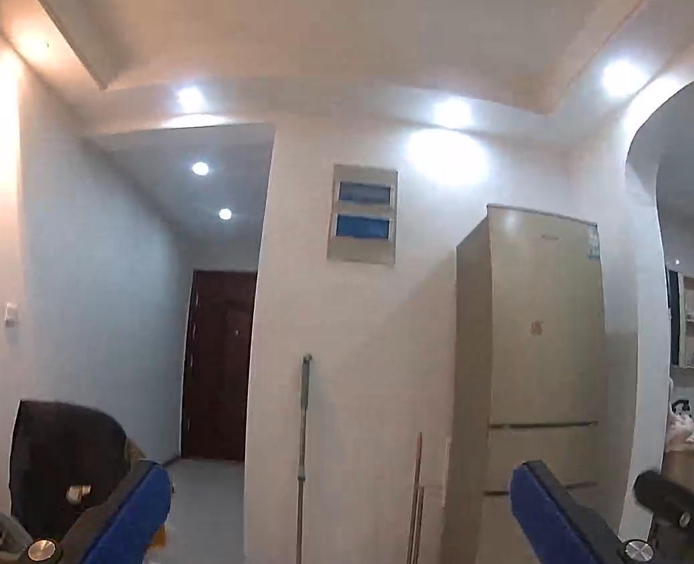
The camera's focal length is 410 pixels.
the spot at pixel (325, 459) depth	1.7 m
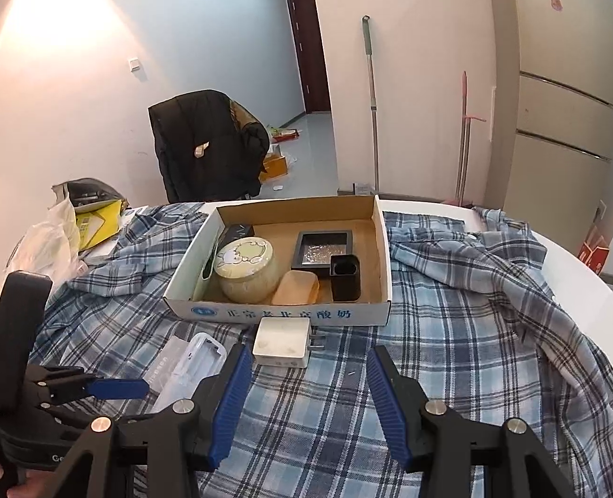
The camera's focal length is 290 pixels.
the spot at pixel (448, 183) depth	1.5 m
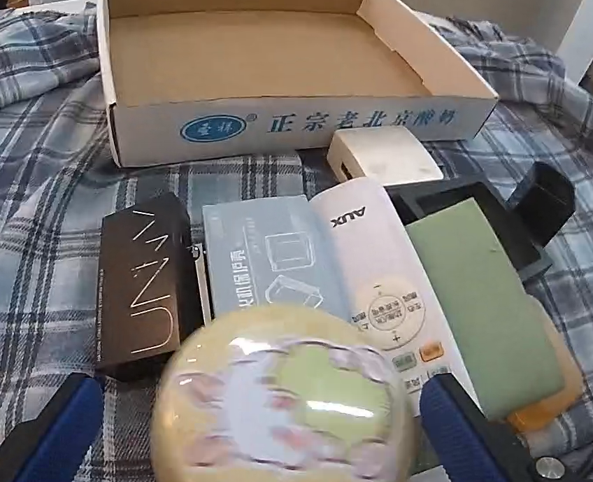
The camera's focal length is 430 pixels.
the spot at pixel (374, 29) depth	0.4 m
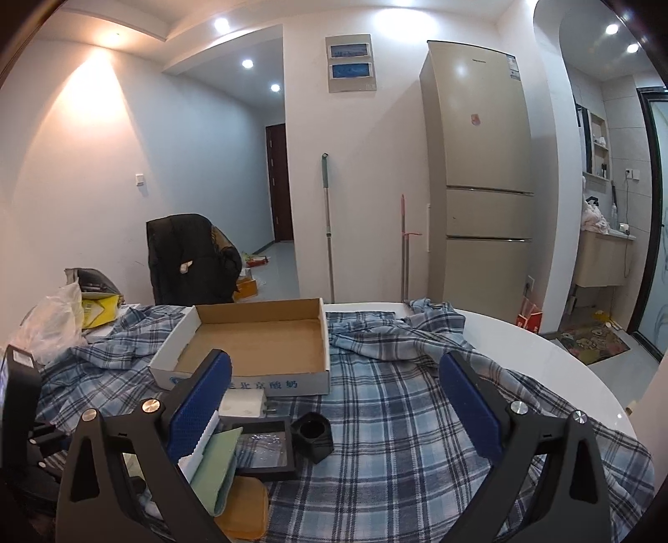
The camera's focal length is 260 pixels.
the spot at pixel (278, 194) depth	4.3 m
